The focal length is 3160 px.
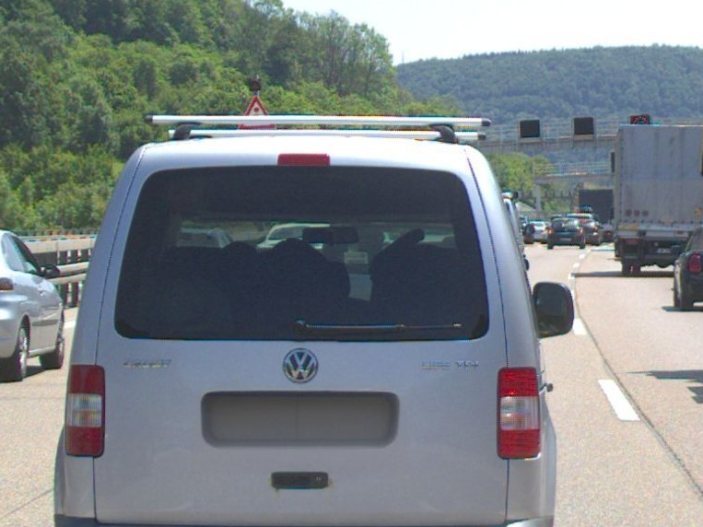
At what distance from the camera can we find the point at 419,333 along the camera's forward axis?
404 inches

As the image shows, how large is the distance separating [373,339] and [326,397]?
30.1 inches

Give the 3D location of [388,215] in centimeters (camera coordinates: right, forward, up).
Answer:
(14, 1228, 19)

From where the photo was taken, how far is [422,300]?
10.4 meters

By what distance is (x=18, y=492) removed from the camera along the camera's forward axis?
17.8m

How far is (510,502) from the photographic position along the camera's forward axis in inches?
402

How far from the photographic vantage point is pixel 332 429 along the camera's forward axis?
10233mm

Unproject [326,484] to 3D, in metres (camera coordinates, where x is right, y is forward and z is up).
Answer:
(-0.08, 10.20, -0.71)

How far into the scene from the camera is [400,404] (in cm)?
1020

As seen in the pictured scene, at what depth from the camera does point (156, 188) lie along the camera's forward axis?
1031 cm

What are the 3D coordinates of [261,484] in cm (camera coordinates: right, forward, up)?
(-29, 1020, -71)

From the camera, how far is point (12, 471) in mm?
19230

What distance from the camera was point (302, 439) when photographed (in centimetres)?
1010
